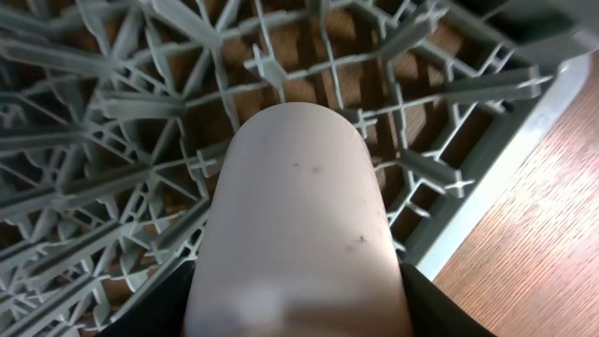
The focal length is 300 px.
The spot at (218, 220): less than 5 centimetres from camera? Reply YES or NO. NO
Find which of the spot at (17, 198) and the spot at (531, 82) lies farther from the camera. The spot at (17, 198)
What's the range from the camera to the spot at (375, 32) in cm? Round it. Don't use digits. Twenty-two centimetres
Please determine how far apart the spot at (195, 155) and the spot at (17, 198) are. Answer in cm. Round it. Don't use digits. Fourteen centimetres
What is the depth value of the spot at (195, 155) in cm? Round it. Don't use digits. Twenty-three centimetres
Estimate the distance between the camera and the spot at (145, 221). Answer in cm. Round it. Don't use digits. Twenty-three centimetres
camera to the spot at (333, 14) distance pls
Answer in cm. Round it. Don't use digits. Twenty-one centimetres
